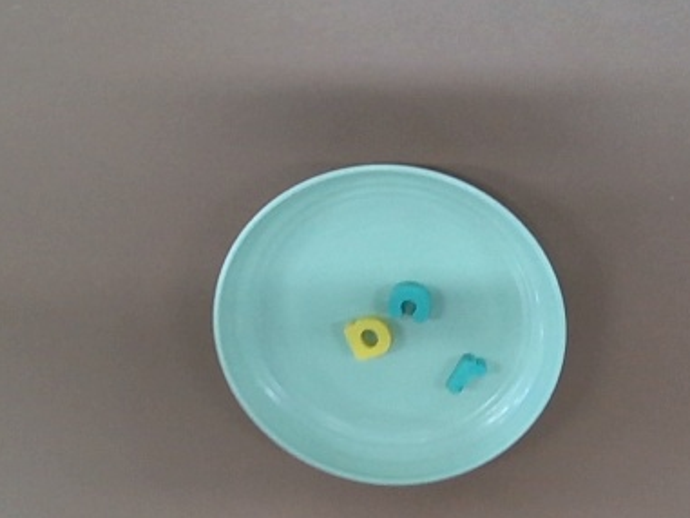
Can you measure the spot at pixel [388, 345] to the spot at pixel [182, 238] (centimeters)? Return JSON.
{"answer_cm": 13.3}
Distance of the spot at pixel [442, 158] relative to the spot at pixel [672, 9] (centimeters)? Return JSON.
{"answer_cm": 13.1}
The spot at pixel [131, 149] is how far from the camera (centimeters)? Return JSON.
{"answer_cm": 39.9}
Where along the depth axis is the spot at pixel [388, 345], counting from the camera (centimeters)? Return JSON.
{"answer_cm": 40.5}
